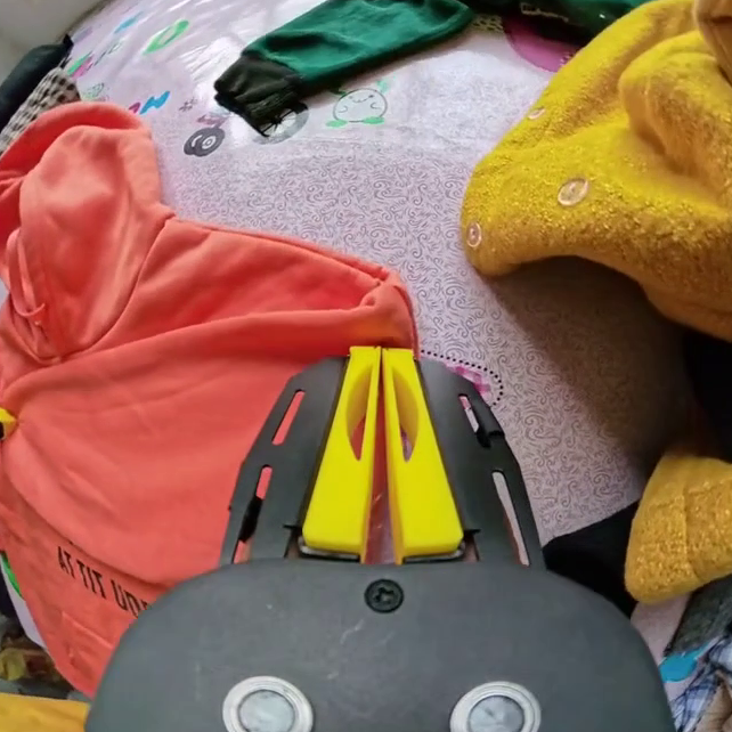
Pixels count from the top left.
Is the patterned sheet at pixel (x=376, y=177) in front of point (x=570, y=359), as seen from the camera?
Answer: no
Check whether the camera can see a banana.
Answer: no
